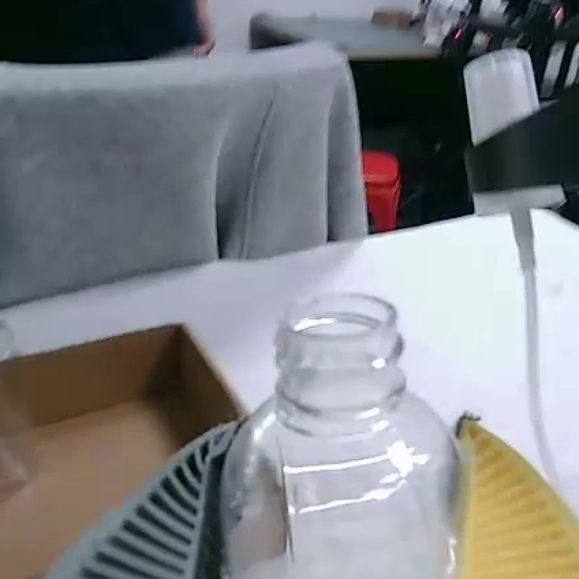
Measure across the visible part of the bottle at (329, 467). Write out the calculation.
Real span: about 4.0 cm
Endpoints: (224, 467), (463, 467)
Apparent span = 463 - 224 = 239 px
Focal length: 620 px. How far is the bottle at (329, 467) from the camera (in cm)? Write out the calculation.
Distance from the camera = focal length * real span / apparent span = 620 * 4.0 / 239 = 10.4 cm
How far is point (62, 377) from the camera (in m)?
0.368
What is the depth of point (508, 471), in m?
0.100
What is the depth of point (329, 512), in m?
0.093
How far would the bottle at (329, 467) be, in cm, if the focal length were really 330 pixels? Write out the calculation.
Distance from the camera = focal length * real span / apparent span = 330 * 4.0 / 239 = 5.5 cm
